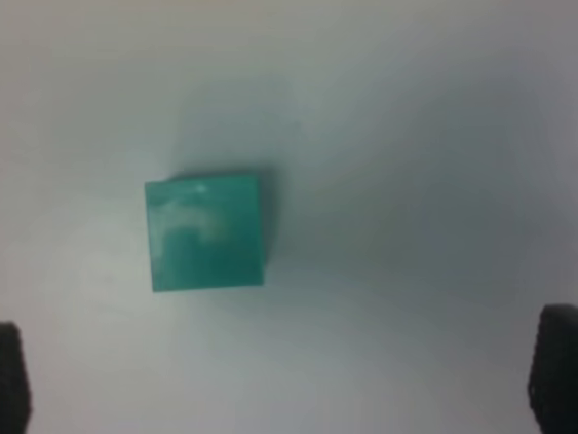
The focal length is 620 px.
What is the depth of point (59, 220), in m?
0.265
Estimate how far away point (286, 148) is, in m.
0.264
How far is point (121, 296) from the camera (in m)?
0.264
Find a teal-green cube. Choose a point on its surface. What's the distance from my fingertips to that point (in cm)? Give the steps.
Where the fingertips would meet: at (264, 344), depth ≈ 12.0 cm
Teal-green cube: at (204, 233), depth ≈ 22.3 cm
Forward = object depth − fingertip depth = 22.3 − 12.0 = 10.3 cm
Right of the fingertips ≈ -1.9 cm
Down from the fingertips ≈ -1.4 cm
Total distance = √(forward² + right² + down²) = √(10.3² + (-1.9)² + (-1.4)²) = 10.6 cm
